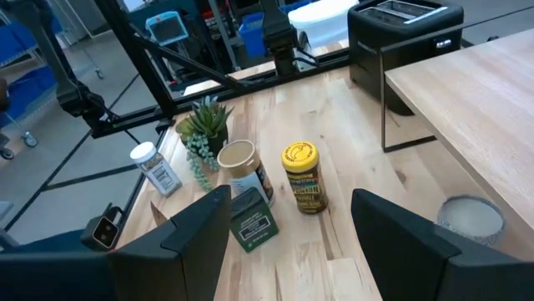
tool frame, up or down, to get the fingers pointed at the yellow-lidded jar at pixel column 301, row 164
down
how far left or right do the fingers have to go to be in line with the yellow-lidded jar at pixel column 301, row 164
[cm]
right: 3.1 cm
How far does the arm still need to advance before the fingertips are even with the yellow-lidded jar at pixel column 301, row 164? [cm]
21.9 cm
